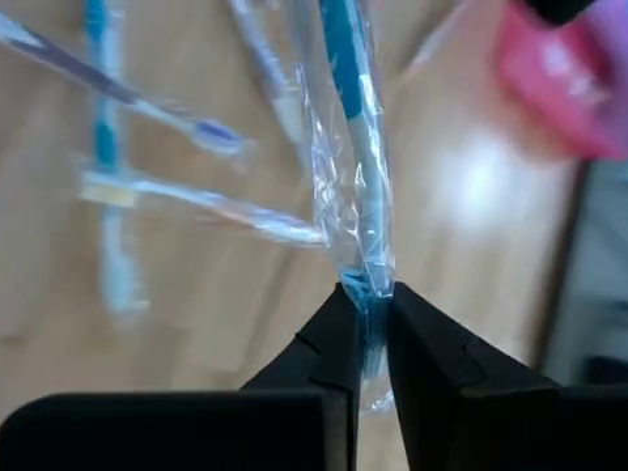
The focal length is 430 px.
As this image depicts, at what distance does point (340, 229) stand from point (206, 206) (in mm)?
213

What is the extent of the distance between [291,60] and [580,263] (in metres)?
0.51

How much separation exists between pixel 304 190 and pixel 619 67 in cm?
56.4

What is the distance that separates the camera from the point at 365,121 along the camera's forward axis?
0.09 metres

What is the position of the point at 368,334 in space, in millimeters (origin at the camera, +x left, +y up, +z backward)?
(-12, -22, -94)

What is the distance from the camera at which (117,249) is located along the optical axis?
255mm

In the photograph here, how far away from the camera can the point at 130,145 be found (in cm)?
26.1

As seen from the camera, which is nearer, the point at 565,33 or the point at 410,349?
the point at 410,349

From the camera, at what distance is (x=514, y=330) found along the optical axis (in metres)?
0.51

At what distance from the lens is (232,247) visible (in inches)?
11.98

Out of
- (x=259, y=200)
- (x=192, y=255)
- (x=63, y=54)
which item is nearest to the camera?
(x=63, y=54)

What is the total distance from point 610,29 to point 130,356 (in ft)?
2.31

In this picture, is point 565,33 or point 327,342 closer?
point 327,342

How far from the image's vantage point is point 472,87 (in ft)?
1.47

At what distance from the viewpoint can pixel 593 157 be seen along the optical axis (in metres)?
0.57

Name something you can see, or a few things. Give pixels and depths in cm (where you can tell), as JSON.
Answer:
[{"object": "wrapped blue toothbrush", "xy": [366, 272], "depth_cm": 9.3}, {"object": "clear wrapper", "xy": [349, 131]}]

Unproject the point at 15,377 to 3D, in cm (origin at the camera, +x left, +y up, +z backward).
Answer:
(16.1, -7.7, -23.9)

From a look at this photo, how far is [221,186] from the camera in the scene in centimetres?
29.8
